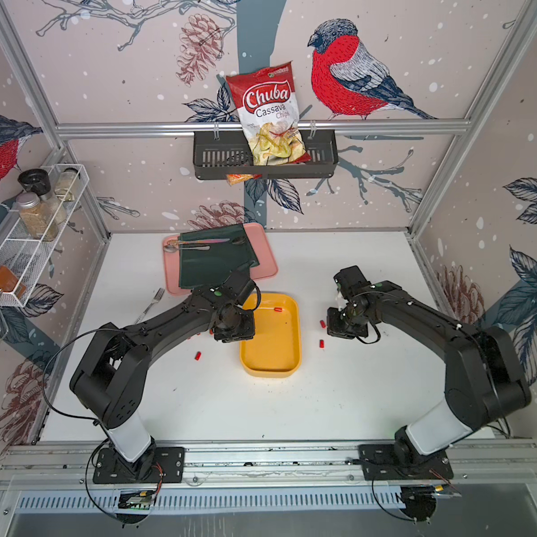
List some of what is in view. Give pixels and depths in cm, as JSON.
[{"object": "fork with white handle", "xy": [158, 296], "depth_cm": 105.2}, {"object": "long gold colourful spoon", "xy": [172, 240], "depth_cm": 120.4}, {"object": "small silver spoon", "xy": [169, 248], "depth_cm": 116.3}, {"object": "dark green cloth napkin", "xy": [195, 266], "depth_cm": 112.2}, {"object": "pink plastic tray", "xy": [266, 267], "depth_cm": 111.1}]
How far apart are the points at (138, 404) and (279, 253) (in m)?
0.76
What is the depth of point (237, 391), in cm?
86.2
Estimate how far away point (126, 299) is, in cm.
104.3
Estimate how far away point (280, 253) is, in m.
1.17
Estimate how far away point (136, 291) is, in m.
1.07
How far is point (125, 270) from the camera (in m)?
1.12
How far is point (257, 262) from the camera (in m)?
1.13
